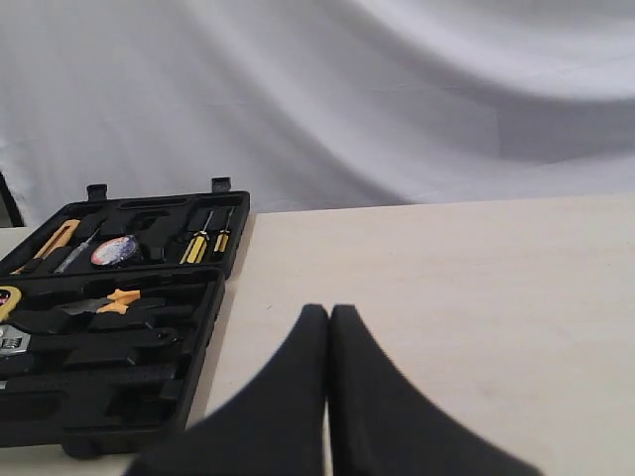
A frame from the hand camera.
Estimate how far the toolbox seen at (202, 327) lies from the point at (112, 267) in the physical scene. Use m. They're about 0.178 m apart.
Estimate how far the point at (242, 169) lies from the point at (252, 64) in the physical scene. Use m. They're about 0.182 m apart.
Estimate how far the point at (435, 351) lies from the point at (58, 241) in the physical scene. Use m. They're about 0.498 m apart.
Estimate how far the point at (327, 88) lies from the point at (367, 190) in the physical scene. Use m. They're about 0.187 m apart.
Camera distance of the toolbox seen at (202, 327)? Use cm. 44.4 cm.
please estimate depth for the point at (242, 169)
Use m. The camera is 0.864 m from the point at (242, 169).
